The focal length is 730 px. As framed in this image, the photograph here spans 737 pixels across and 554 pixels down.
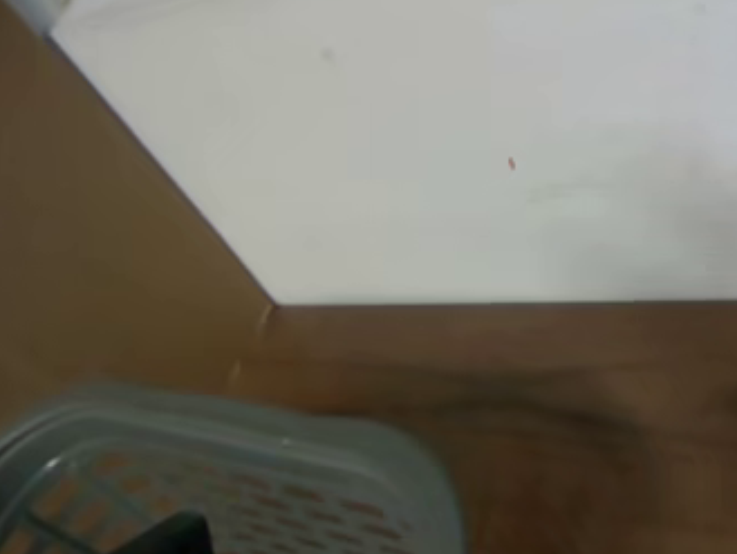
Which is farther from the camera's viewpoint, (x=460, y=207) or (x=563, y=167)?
(x=460, y=207)

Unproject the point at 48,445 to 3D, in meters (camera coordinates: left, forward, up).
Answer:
(0.170, 0.425, -0.091)

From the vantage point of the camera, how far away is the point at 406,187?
63.6 centimetres

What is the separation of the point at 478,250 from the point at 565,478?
0.221 meters

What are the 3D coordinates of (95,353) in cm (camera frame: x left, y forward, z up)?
(23.1, 67.5, -6.6)

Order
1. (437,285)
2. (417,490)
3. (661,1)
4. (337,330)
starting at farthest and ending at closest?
1. (337,330)
2. (437,285)
3. (661,1)
4. (417,490)

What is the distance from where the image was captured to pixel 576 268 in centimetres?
63.4

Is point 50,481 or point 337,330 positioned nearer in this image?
point 50,481

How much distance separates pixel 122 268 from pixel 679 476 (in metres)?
0.510

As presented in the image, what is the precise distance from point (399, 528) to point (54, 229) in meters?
0.438

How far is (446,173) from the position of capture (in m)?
0.606

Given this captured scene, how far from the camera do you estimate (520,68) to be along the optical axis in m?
0.503

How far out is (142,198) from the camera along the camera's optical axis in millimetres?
717

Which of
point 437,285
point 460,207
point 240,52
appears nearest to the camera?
point 240,52

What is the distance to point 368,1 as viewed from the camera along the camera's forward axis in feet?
1.673

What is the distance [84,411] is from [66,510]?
0.070 metres

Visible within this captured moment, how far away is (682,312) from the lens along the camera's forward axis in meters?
0.603

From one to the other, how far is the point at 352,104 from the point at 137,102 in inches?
8.21

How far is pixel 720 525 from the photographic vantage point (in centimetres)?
47.2

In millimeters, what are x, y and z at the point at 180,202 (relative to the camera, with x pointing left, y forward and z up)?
(178, 750, 71)

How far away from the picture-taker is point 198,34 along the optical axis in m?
0.593

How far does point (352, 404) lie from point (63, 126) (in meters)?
0.344

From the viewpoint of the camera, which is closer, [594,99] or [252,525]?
[252,525]
